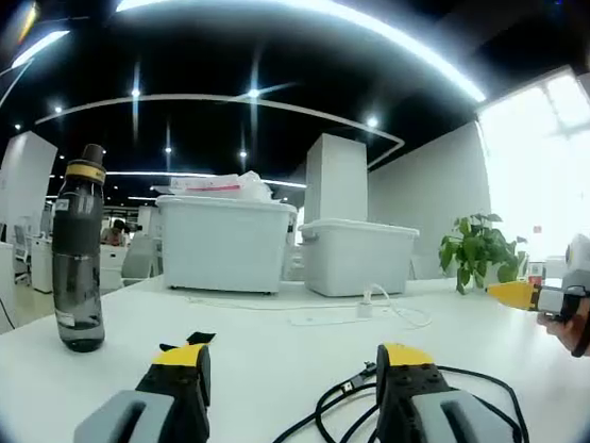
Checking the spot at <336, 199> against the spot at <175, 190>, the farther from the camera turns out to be the spot at <336, 199>.
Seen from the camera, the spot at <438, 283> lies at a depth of 100.9 cm.
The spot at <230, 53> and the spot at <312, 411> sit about 291.2 cm from each other.
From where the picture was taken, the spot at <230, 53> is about 198.4 cm away.
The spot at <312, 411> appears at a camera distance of 14.1 cm.
